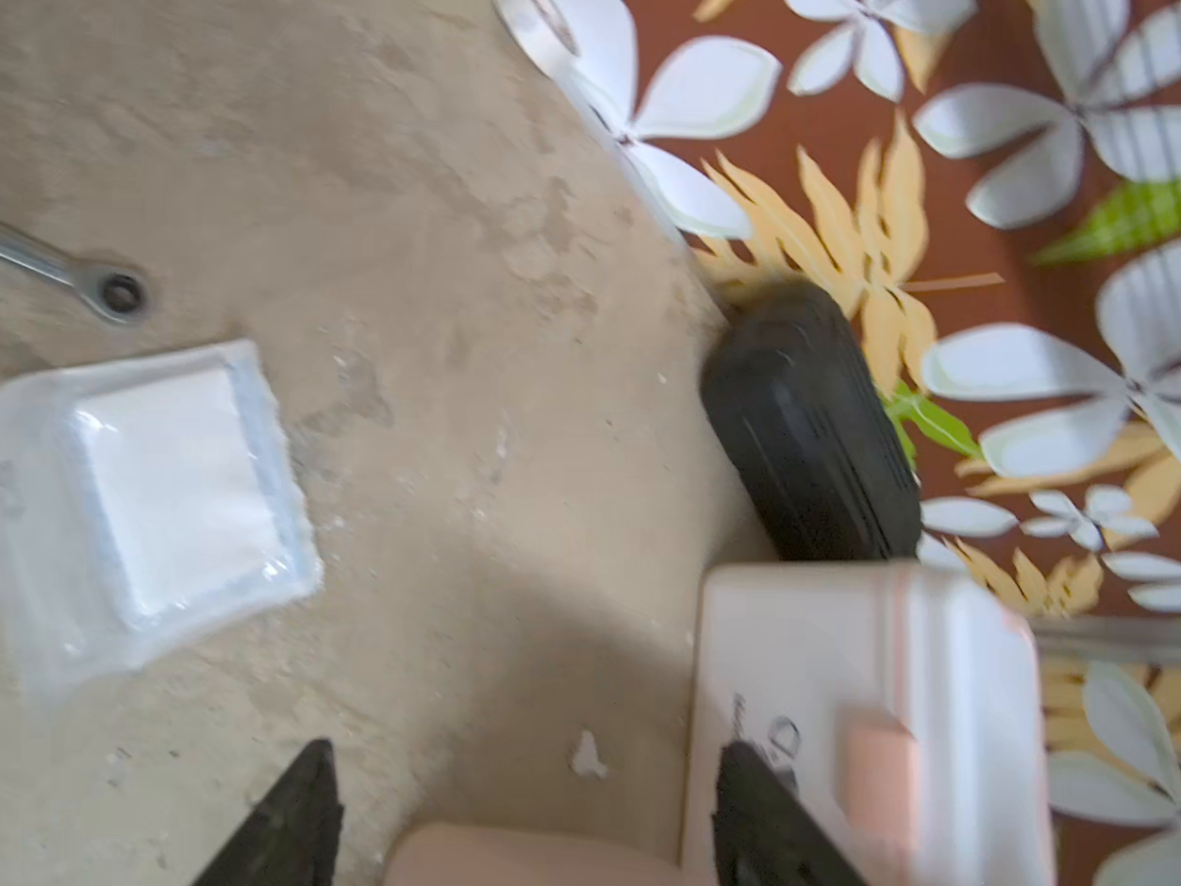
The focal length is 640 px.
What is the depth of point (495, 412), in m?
0.343
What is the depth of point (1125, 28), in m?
0.322
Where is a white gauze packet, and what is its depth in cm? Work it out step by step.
Position in the image: (134, 493)
Edge pixels: (96, 365), (176, 647)
Size in the image = sqrt((176 - 96)^2 + (647 - 365)^2) = 293 px
Physical size ≈ 9.8 cm
Depth = focal length * physical size / size in the image = 640 * 9.8 / 293 = 21.4 cm
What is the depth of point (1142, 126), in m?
0.351
